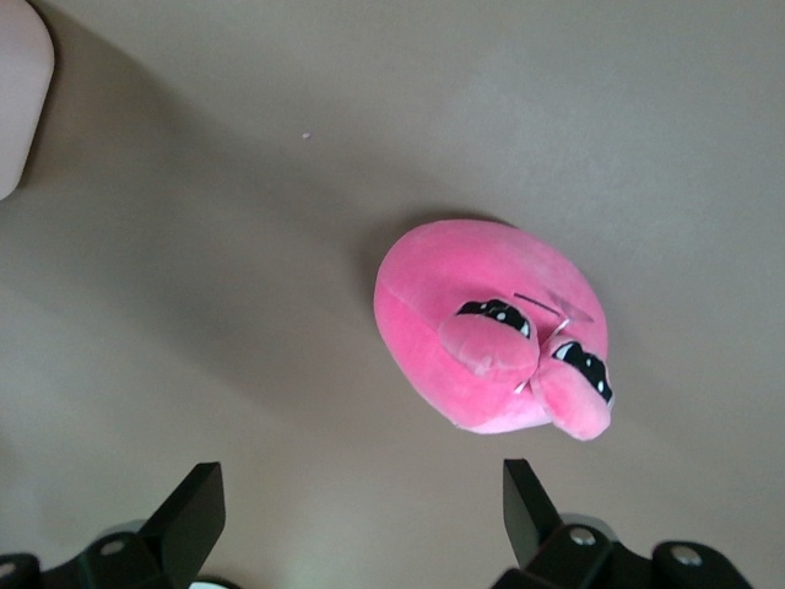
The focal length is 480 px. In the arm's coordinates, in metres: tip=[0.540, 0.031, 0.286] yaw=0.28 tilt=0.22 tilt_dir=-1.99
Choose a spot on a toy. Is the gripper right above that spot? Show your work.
Toy: pixel (492, 322)
Going straight down, the gripper lands at: (412, 313)
Error right in the image ≈ 0.050 m
Error up in the image ≈ 0.017 m
Image right, in the arm's axes = (cos(yaw), sin(yaw)) = (cos(0.28), sin(0.28)) = (0.961, 0.276)
Image up, in the arm's axes = (-sin(yaw), cos(yaw)) = (-0.276, 0.961)
Move = error right * image right + error up * image up = 0.050 * (0.961, 0.276) + 0.017 * (-0.276, 0.961) = (0.043, 0.030) m
Target = tip + move = (0.540, 0.031) + (0.043, 0.030) = (0.583, 0.061) m
Length of the move = sqrt(0.043^2 + 0.030^2) = 0.052 m
Lined up (within 0.02 m)? 0.052 >= 0.02, so no
